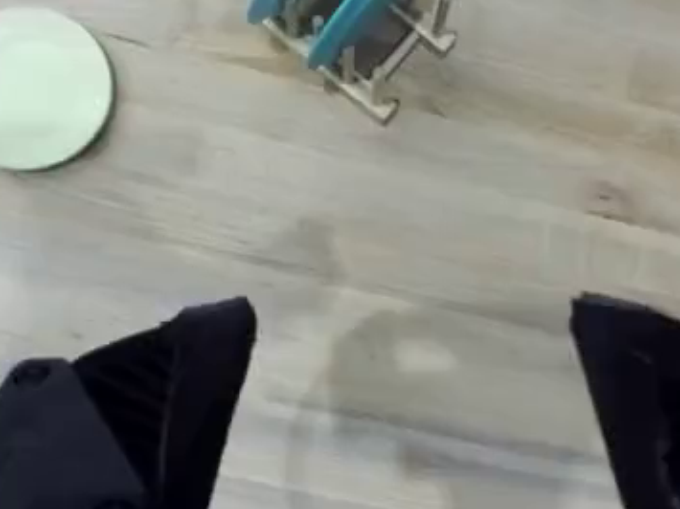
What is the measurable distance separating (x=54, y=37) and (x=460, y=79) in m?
0.290

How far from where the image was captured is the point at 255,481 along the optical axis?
0.486 m

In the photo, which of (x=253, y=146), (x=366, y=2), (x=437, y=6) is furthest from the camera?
(x=253, y=146)

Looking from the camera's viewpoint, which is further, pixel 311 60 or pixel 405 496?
pixel 405 496

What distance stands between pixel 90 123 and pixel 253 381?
0.213 metres

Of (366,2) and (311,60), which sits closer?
(366,2)

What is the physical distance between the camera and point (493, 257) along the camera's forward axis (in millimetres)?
498

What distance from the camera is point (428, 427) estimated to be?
48.7 cm

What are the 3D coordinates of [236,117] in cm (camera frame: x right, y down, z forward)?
(-7.3, -9.8, 51.2)

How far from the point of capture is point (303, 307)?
49.7 cm

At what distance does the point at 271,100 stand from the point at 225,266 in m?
0.124

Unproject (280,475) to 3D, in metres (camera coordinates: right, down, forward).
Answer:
(-0.040, 0.153, 0.486)

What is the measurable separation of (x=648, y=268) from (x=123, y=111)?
15.49 inches

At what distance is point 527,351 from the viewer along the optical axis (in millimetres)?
490

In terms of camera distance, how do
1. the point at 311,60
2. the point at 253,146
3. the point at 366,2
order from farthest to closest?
the point at 253,146
the point at 311,60
the point at 366,2

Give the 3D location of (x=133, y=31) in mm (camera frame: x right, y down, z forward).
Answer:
(-146, -159, 520)

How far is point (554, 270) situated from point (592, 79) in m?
0.147

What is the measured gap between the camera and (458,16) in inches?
20.33

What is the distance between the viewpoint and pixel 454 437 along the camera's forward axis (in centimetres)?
48.6

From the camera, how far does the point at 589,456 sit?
482 mm

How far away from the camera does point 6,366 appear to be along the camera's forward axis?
1.635ft

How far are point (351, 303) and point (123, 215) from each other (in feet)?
0.558
